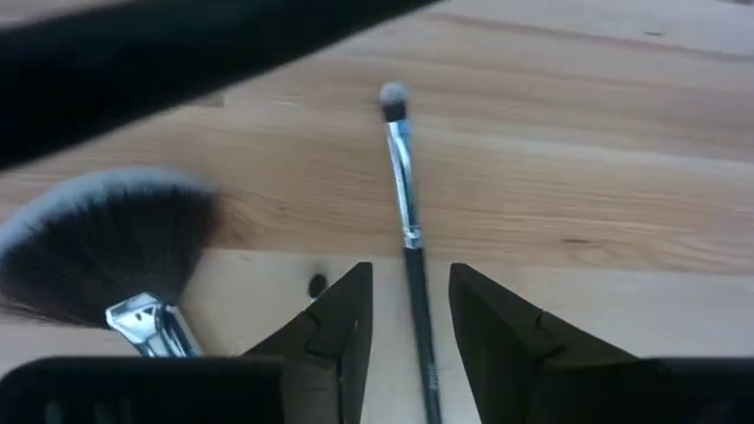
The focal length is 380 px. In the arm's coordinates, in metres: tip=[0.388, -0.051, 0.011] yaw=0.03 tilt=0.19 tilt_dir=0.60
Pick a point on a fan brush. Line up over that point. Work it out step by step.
Fan brush: at (107, 254)
Going straight down, the gripper lands at: (399, 256)
Gap right in the image: about -0.092 m
Gap up in the image: about 0.006 m
Image right, in the arm's axes = (cos(yaw), sin(yaw)) = (cos(0.03), sin(0.03)) = (1.000, 0.030)
Image up, in the arm's axes = (-sin(yaw), cos(yaw)) = (-0.030, 1.000)
Move = gap right * image right + gap up * image up = -0.092 * (1.000, 0.030) + 0.006 * (-0.030, 1.000) = (-0.092, 0.003) m
Target = tip + move = (0.388, -0.051) + (-0.092, 0.003) = (0.296, -0.048) m
Distance to move = sqrt((-0.092)^2 + 0.003^2) = 0.092 m
Lined up before the move (within 0.02 m)? 0.092 >= 0.02, so no
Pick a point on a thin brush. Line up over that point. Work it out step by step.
Thin brush: at (405, 212)
Going straight down, the gripper lands at: (399, 256)
Gap right in the image: about 0.001 m
Gap up in the image: about 0.015 m
Image right, in the arm's axes = (cos(yaw), sin(yaw)) = (cos(0.03), sin(0.03)) = (1.000, 0.030)
Image up, in the arm's axes = (-sin(yaw), cos(yaw)) = (-0.030, 1.000)
Move = gap right * image right + gap up * image up = 0.001 * (1.000, 0.030) + 0.015 * (-0.030, 1.000) = (0.001, 0.015) m
Target = tip + move = (0.388, -0.051) + (0.001, 0.015) = (0.389, -0.036) m
Distance to move = sqrt(0.001^2 + 0.015^2) = 0.015 m
Lined up before the move (within 0.02 m)? 0.015 < 0.02, so yes
